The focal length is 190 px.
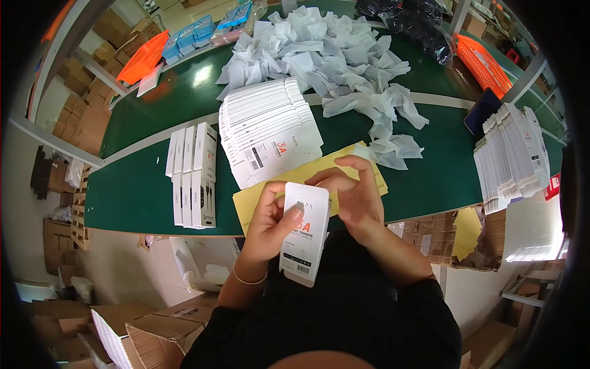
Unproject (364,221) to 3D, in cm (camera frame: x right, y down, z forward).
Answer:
(9.1, 3.9, 20.8)

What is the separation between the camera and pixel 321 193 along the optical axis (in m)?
0.228

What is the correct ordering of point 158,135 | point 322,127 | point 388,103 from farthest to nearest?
point 158,135
point 322,127
point 388,103

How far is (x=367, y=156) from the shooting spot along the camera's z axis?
0.364 meters

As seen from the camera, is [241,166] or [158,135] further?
[158,135]

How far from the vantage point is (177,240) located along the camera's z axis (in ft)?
3.392

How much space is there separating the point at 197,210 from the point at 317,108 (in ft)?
1.203

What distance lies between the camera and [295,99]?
1.231ft

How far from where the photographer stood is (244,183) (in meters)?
0.410

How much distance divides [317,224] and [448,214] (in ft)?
2.300

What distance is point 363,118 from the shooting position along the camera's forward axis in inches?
15.80

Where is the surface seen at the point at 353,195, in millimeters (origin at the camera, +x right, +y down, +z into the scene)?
(90, 9, 247)

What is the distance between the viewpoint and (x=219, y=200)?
425 millimetres

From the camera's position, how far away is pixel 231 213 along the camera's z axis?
1.386 ft

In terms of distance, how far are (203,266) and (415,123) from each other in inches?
49.38

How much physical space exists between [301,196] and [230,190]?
22.8 cm

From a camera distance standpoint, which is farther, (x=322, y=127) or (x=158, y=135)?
(x=158, y=135)

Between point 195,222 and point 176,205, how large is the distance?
70 millimetres

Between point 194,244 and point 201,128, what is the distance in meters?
0.929

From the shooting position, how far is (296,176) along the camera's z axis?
0.407 m

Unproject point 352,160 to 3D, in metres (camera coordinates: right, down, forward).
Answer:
(0.079, -0.034, 0.218)

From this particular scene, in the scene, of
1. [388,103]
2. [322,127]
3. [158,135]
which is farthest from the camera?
[158,135]
